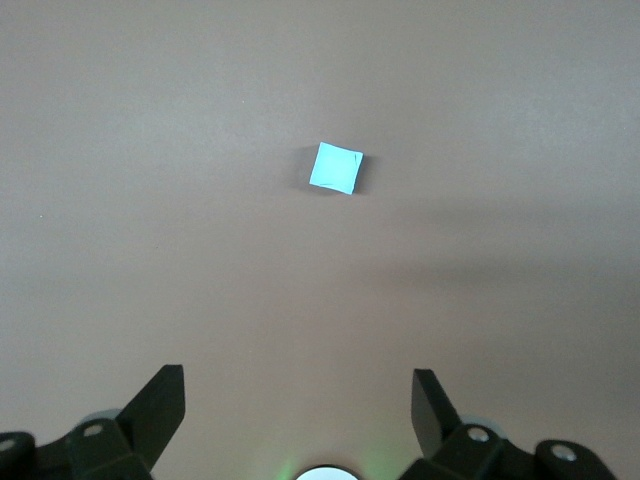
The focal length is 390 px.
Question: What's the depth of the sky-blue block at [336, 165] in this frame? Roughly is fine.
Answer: The z-distance from the camera to the sky-blue block at [336, 165] is 54 centimeters.

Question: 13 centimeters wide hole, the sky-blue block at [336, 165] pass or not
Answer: yes

